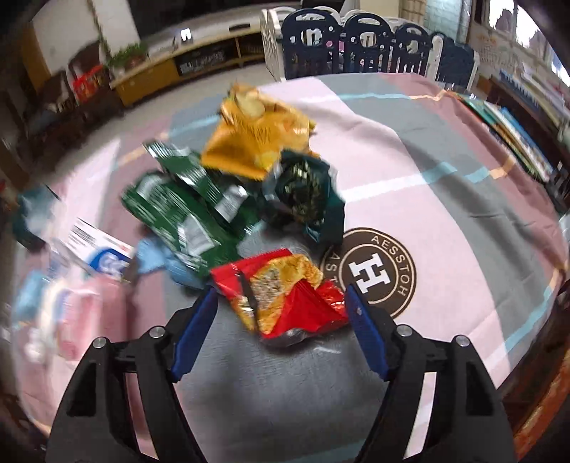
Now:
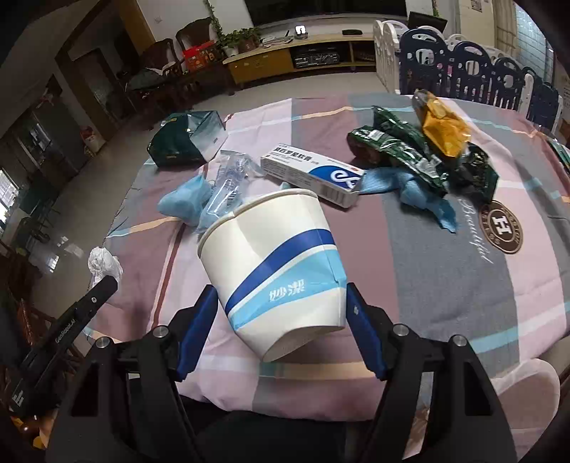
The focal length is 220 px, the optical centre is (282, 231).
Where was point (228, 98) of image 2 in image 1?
[119, 122]
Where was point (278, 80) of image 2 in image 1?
[165, 93]
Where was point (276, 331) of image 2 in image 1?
out of view
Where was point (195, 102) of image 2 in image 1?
[90, 132]
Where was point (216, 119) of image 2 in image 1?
[48, 193]
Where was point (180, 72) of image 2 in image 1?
[74, 104]
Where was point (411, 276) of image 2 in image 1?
[194, 386]
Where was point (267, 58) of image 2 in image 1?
[152, 73]
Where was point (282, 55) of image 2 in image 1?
[167, 66]
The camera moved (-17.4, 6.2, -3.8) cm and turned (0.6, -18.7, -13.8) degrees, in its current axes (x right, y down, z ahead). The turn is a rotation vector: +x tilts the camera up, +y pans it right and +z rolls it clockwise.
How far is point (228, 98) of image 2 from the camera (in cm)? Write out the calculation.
In image 1: (119, 122)
Lens distortion: too large to triangulate
Estimated depth ≈ 191.7 cm
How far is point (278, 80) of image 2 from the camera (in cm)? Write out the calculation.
In image 1: (165, 93)
Lens distortion: too large to triangulate
Estimated depth ≈ 186.6 cm
